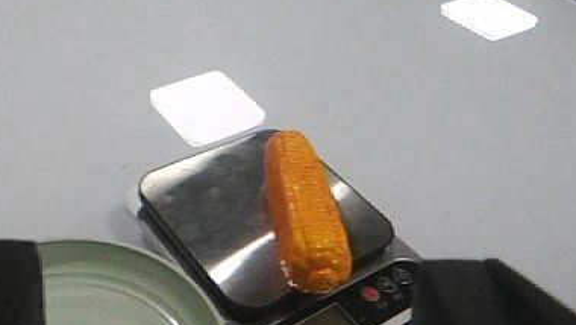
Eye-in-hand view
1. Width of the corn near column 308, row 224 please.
4.1 cm
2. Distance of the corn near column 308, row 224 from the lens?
43.9 cm
